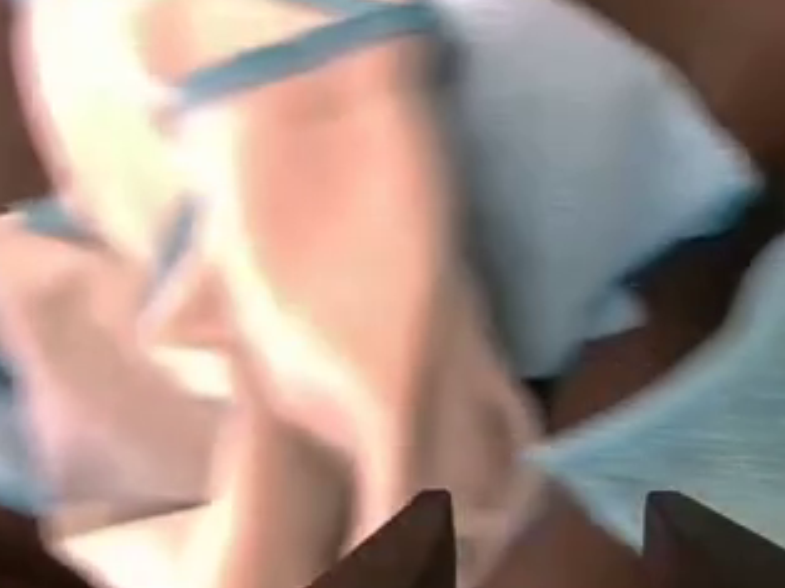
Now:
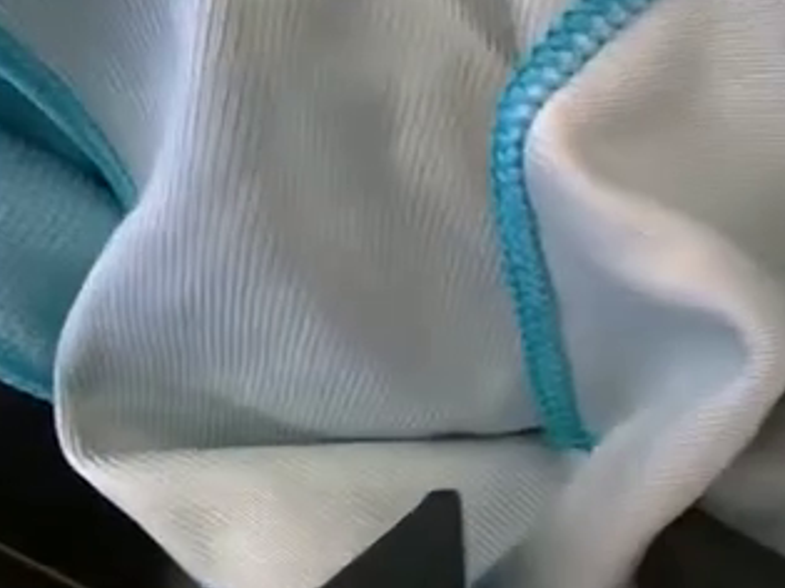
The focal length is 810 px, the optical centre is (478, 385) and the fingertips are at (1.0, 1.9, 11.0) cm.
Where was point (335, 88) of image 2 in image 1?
[72, 329]
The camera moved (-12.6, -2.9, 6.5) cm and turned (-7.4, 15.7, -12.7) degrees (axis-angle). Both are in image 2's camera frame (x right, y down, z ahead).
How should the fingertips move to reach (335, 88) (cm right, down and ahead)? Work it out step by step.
In image 1: (72, 329)
Lens distortion: small
With the camera's turn undone = (72, 329) rotated by (7.4, -15.7, 12.7) degrees = (-233, 61)
Disparity in x = -233 - 335 = -568 px
Pixels from centre = -233 - 478 = -711 px
Depth = (focal length * move right - pixels from centre * move ahead) / disparity = (810 * (-12.6) - (-711) * 6.5) / (-568) = (-10206 - (-4621.5)) / (-568) = -5584.5 / (-568) = 9.8 cm
Right of the camera = (x - centre x) * depth / focal length = (335 - 478) * 9.8 / 810 = -1.7 cm
Down from the camera = (y - centre y) * depth / focal length = (88 - 385) * 9.8 / 810 = -3.6 cm
From the fingertips = (right, down, depth) - fingertips = (-1.7, -3.6, 9.8) - (1.0, 1.9, 11.0) = (-2.7, -5.5, -1.2) cm
Between the fingers? no
